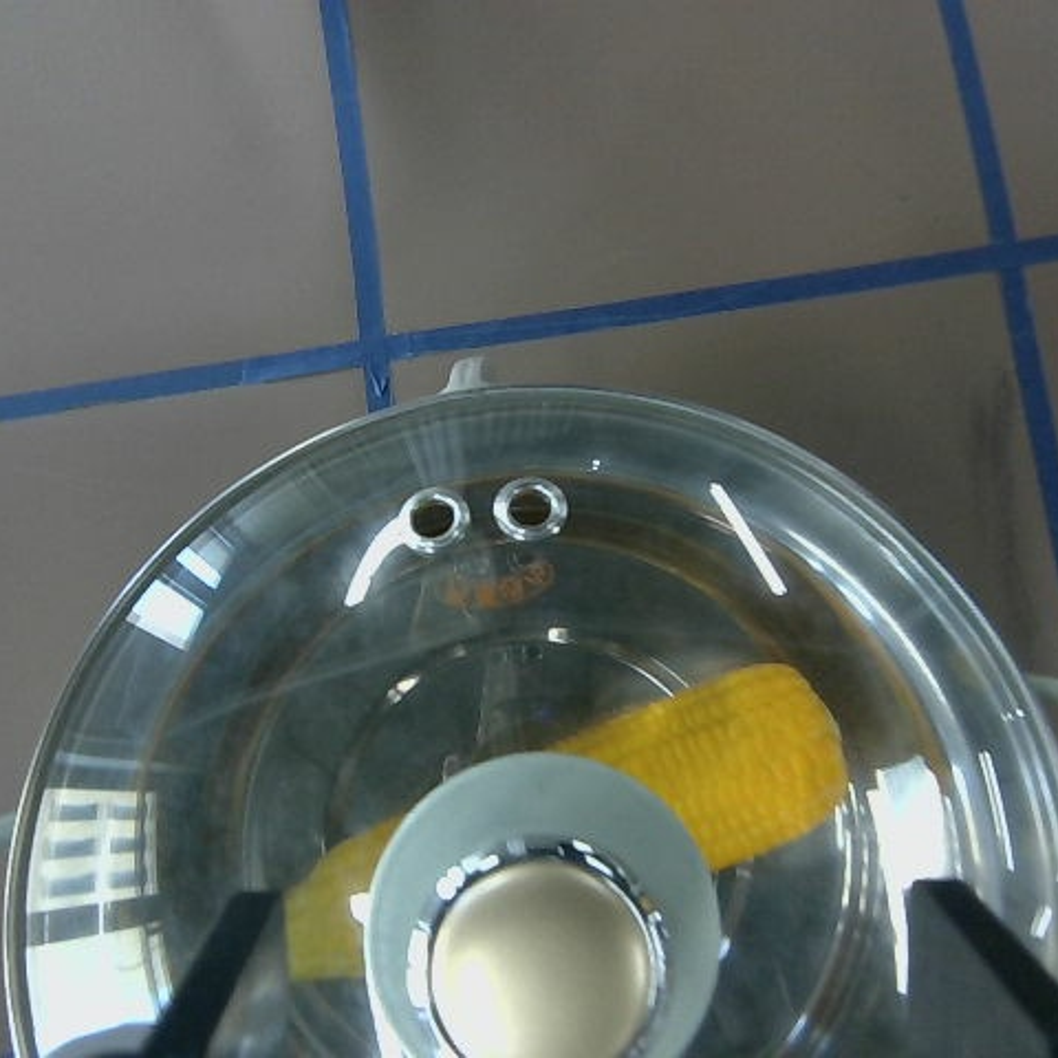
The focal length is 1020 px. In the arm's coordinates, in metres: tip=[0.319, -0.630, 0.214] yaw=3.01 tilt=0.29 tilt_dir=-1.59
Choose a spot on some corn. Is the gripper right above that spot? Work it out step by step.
Corn: at (739, 754)
Going straight down, the gripper lands at: (586, 892)
Error right in the picture ≈ 0.044 m
Error up in the picture ≈ 0.019 m
Picture right, in the arm's axes = (cos(yaw), sin(yaw)) = (cos(3.01), sin(3.01)) = (-0.991, 0.131)
Picture up, in the arm's axes = (-sin(yaw), cos(yaw)) = (-0.131, -0.991)
Move = error right × picture right + error up × picture up = 0.044 × (-0.991, 0.131) + 0.019 × (-0.131, -0.991) = (-0.046, -0.013) m
Target = tip + move = (0.319, -0.630) + (-0.046, -0.013) = (0.273, -0.643) m
Distance to move = √((-0.046)² + (-0.013)²) = 0.048 m
Lined up (within 0.02 m)? 0.048 ≥ 0.02, so no
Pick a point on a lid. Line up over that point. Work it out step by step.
Lid: at (265, 770)
Going straight down, the gripper lands at: (586, 892)
Error right in the picture ≈ -0.088 m
Error up in the picture ≈ 0.016 m
Picture right, in the arm's axes = (cos(yaw), sin(yaw)) = (cos(3.01), sin(3.01)) = (-0.991, 0.131)
Picture up, in the arm's axes = (-sin(yaw), cos(yaw)) = (-0.131, -0.991)
Move = error right × picture right + error up × picture up = -0.088 × (-0.991, 0.131) + 0.016 × (-0.131, -0.991) = (0.085, -0.027) m
Target = tip + move = (0.319, -0.630) + (0.085, -0.027) = (0.404, -0.657) m
Distance to move = √(0.085² + (-0.027)²) = 0.089 m
Lined up before the move (within 0.02 m)? 0.089 ≥ 0.02, so no
